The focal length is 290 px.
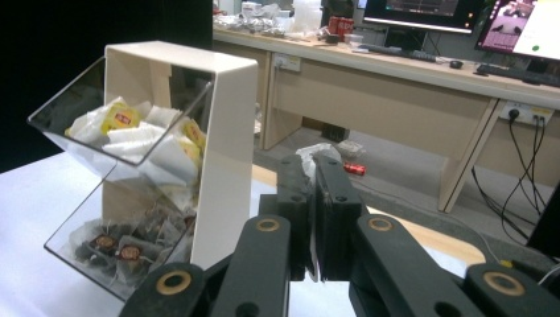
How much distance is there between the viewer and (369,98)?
5.000 ft

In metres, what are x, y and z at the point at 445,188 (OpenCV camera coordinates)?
(0.961, 0.166, 1.641)

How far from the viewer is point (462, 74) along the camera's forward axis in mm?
1306

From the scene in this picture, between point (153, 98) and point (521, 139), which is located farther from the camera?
point (521, 139)

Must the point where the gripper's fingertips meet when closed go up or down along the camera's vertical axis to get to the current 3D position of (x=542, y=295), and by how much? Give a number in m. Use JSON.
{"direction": "down", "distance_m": 0.016}

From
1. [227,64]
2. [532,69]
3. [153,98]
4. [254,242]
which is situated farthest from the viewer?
[532,69]

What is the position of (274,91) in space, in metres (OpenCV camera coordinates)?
(-0.030, -0.417, 1.773)

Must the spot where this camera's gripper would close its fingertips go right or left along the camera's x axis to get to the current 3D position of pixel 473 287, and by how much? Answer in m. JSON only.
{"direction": "right", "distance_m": 0.028}

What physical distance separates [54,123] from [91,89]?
0.05 m

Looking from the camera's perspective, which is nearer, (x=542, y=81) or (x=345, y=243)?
(x=345, y=243)

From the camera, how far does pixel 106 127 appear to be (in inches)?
10.26

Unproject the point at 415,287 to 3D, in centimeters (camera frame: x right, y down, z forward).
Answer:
(2.5, 2.3, 5.2)

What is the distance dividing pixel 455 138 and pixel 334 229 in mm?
1603

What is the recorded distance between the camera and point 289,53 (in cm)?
160.7

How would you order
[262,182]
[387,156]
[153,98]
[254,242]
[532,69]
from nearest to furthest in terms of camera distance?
1. [254,242]
2. [153,98]
3. [262,182]
4. [532,69]
5. [387,156]

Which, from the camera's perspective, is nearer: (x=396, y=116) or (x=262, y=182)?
(x=262, y=182)

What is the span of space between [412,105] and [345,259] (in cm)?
153.8

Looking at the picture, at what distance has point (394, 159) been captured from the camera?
6.881 feet

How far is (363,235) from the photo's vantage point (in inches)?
2.65

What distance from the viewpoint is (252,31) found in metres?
1.74

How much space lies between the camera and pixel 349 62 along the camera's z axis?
147.7 centimetres

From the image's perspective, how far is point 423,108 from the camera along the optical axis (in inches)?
56.14

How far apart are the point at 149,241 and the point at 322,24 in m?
1.92

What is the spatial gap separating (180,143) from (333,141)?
2.04 m

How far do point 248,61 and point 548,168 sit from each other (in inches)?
65.25

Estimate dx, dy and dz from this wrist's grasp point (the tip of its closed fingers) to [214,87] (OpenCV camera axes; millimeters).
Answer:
(-61, -66, 121)

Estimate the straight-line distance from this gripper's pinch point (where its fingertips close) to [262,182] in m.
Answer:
0.43
